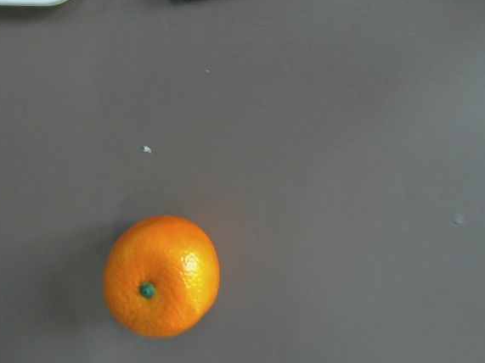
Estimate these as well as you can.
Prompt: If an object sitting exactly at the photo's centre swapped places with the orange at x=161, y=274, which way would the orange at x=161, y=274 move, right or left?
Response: Right

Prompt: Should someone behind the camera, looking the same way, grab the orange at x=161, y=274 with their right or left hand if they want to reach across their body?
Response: Right

